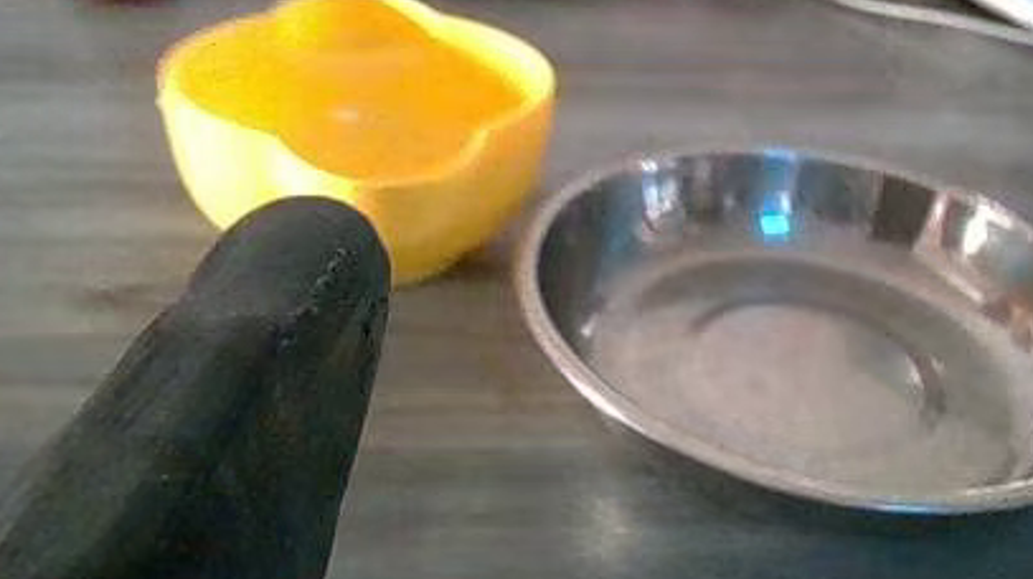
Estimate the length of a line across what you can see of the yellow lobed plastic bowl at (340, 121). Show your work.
True span ≈ 10.6 cm
Edge pixels: (158, 64), (538, 183)
Apparent span = √((538 - 158)² + (183 - 64)²) = 398 px
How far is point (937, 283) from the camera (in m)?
0.30
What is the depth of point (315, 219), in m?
0.09
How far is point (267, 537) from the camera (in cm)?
7.1
